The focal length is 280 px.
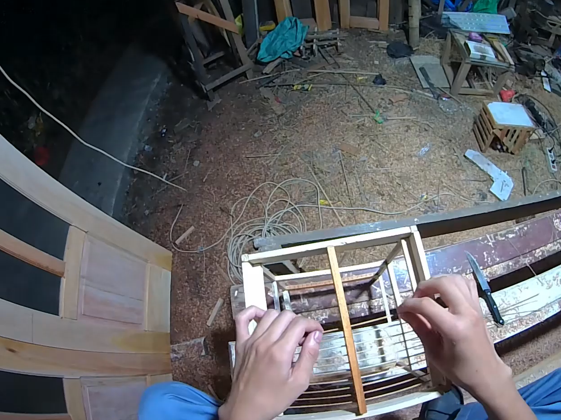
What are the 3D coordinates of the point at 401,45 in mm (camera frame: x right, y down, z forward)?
(892, -1277, 1716)

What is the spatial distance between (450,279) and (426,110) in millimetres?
1629

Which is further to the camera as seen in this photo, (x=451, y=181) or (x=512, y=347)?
(x=451, y=181)

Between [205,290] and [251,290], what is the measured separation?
1.045 m

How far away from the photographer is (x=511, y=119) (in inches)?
39.79

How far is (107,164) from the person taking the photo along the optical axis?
6.076 ft

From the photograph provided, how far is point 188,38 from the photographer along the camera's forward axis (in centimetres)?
158.2

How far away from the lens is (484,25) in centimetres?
144.2

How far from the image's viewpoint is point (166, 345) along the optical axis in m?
1.157

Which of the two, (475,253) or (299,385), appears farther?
(475,253)

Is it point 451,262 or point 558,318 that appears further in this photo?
point 558,318

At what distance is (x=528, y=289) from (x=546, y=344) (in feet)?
1.852

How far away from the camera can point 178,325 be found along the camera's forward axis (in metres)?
1.231

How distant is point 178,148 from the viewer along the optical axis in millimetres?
1796

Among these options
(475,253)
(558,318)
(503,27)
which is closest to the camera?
(475,253)

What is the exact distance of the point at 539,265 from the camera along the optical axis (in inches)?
35.34

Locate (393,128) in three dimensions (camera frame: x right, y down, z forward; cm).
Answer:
(64.9, -47.5, 146.3)

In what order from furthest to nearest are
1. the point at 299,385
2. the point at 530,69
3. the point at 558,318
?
the point at 530,69
the point at 558,318
the point at 299,385

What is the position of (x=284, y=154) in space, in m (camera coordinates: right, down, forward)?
(0.022, -0.312, 1.530)

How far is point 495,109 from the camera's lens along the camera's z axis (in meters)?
1.073

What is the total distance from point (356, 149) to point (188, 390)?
4.502ft

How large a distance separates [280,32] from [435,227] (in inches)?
71.91

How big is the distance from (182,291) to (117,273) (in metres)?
0.375
